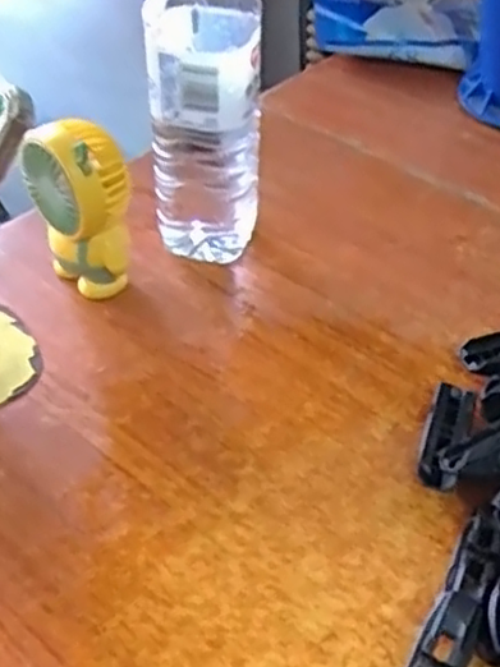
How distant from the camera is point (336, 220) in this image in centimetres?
60.2

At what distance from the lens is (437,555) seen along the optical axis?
401mm

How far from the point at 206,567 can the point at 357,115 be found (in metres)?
0.45

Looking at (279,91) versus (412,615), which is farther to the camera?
(279,91)

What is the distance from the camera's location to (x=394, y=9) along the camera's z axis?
2.543 ft

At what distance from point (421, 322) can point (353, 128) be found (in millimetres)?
237

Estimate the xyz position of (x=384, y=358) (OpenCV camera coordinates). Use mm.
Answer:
(81, 15, 500)

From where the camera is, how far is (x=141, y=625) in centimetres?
37.5

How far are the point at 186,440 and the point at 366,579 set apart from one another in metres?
0.12

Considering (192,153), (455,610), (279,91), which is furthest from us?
(279,91)

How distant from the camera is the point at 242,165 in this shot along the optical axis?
0.52 meters

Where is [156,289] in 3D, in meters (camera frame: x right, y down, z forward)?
(-0.060, -0.028, 0.540)

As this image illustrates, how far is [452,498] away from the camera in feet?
1.39

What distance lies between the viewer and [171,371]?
488 mm

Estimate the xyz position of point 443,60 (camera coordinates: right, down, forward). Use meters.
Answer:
(0.181, -0.256, 0.777)

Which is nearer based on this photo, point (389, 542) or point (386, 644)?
point (386, 644)

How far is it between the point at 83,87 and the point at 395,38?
1.489 feet

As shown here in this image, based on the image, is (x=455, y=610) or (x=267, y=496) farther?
(x=267, y=496)

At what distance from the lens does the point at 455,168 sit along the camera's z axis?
672 millimetres

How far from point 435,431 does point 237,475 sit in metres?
0.11

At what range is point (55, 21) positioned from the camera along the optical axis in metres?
1.00

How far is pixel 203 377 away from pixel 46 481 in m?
0.11

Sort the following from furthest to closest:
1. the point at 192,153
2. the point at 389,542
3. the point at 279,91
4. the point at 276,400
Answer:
the point at 279,91 > the point at 192,153 > the point at 276,400 > the point at 389,542
